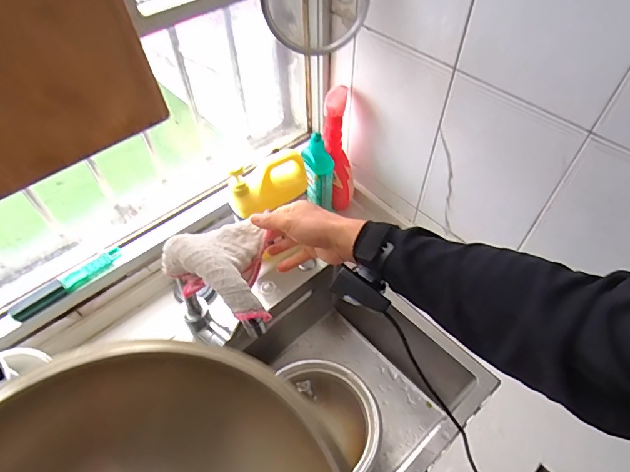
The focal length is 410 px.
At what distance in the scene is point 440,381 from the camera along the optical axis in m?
0.864

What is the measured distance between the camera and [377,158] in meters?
0.847

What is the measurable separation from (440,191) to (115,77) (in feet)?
1.809

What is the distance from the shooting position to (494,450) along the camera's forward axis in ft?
2.101

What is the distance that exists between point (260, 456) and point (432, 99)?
55.8 cm

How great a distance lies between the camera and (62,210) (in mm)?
746

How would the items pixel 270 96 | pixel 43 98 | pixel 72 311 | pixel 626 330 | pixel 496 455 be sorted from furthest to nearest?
pixel 270 96
pixel 72 311
pixel 496 455
pixel 43 98
pixel 626 330

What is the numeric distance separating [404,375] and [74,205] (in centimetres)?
75.2

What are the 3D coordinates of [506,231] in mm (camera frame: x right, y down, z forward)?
(335, -8, 725)

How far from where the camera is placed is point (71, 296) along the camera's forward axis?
2.334 ft

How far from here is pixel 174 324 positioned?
0.759m

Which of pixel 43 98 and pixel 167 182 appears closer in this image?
pixel 43 98

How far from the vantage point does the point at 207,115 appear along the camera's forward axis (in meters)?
0.863

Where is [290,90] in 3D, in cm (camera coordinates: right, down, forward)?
(-5.5, -33.4, 95.4)

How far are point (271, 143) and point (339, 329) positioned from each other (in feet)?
1.580

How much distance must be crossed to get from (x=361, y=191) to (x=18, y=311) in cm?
67.6

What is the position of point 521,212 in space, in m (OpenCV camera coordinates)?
(0.340, -0.039, 0.683)

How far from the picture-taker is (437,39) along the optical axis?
58.8cm

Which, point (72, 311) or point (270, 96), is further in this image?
point (270, 96)

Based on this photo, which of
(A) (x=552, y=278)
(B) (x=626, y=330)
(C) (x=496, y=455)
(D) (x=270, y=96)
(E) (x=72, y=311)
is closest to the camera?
(B) (x=626, y=330)

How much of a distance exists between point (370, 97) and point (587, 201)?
39.1 centimetres

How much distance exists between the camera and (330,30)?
2.408ft

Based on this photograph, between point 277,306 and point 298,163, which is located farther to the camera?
point 277,306
